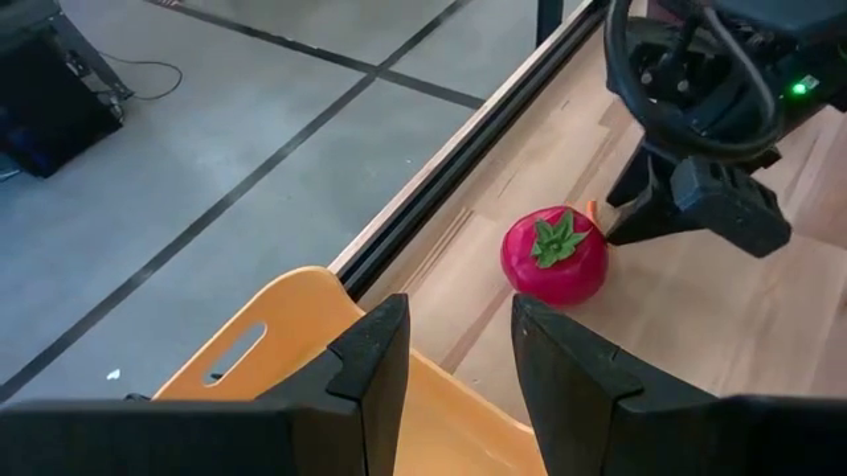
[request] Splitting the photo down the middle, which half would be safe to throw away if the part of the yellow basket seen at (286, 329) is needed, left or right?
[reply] Right.
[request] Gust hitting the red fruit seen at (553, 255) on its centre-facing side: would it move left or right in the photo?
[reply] Right.
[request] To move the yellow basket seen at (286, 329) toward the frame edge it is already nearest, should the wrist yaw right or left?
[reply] Right.
